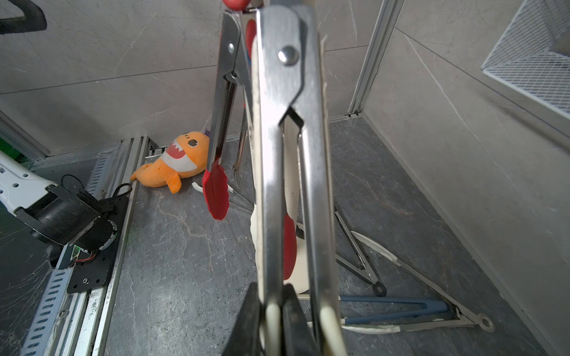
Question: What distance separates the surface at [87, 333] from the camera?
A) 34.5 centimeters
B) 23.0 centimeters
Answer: A) 34.5 centimeters

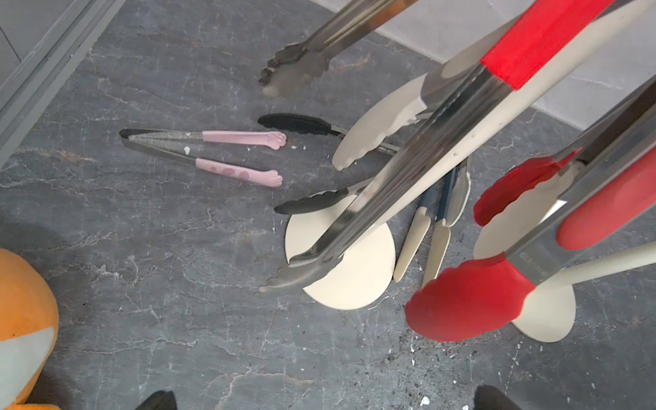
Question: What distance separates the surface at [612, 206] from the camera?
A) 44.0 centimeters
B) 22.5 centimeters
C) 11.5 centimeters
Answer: C) 11.5 centimeters

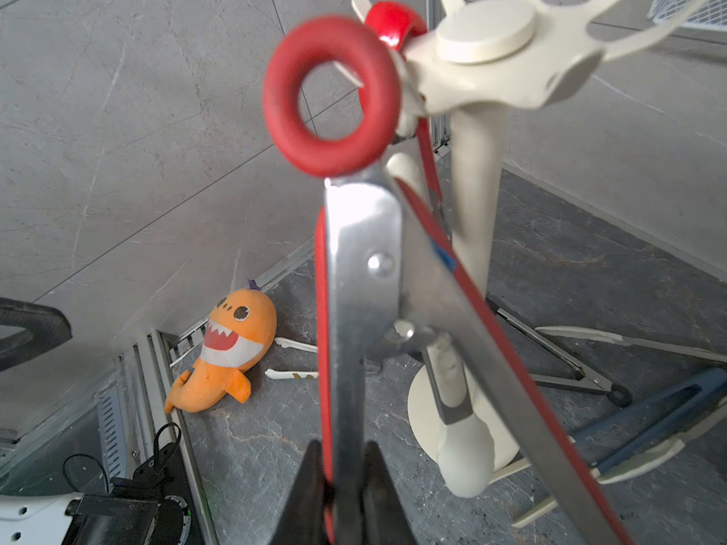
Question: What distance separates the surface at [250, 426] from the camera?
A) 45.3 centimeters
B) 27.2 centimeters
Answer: A) 45.3 centimeters

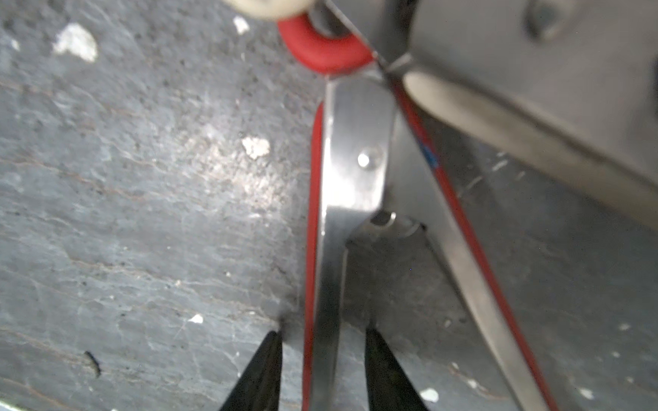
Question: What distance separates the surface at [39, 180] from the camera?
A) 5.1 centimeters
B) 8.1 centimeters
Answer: B) 8.1 centimeters

